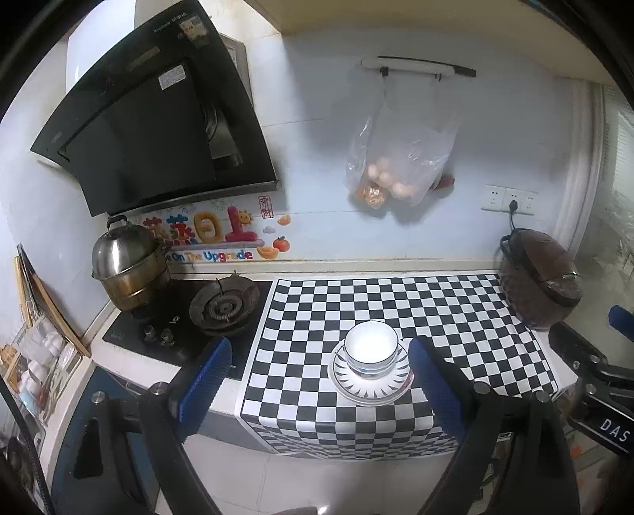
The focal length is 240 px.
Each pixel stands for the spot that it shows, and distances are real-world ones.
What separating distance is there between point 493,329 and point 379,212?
0.531 metres

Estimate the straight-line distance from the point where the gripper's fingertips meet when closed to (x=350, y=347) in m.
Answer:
0.372

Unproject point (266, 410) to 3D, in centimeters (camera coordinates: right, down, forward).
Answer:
(-12.0, 33.1, 48.6)

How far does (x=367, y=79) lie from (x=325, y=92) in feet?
0.408

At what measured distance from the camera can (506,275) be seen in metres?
0.636

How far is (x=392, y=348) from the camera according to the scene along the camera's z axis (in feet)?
1.501

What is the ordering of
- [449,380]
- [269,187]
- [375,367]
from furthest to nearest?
[269,187] → [375,367] → [449,380]

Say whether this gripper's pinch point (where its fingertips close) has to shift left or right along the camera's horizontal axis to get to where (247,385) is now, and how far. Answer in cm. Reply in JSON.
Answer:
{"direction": "left", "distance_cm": 17.7}

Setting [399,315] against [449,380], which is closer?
[449,380]

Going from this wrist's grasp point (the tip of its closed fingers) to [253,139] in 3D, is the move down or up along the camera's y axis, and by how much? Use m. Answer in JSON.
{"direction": "up", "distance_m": 0.367}

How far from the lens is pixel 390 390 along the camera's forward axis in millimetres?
475

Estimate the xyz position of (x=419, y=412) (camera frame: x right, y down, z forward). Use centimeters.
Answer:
(23.1, 32.3, 44.0)

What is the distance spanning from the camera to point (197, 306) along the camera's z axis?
0.746m

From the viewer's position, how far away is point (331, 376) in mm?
514

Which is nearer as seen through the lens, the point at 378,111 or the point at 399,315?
the point at 378,111

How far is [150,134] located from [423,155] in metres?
0.723

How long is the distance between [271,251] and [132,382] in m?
0.705

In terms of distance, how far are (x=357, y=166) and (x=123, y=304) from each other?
0.894 m

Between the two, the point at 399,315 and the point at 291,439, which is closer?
the point at 291,439

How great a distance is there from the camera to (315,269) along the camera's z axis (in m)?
0.905

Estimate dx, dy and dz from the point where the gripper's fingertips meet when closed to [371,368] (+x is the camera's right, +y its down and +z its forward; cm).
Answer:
(11.1, 16.8, 32.3)

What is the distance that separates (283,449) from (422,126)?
1063mm

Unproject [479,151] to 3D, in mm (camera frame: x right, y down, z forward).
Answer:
(506, -370, 561)

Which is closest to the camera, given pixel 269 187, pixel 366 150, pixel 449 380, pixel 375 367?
pixel 449 380

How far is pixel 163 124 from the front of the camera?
414mm

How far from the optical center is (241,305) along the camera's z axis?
2.461 ft

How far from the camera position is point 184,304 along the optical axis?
2.669 feet
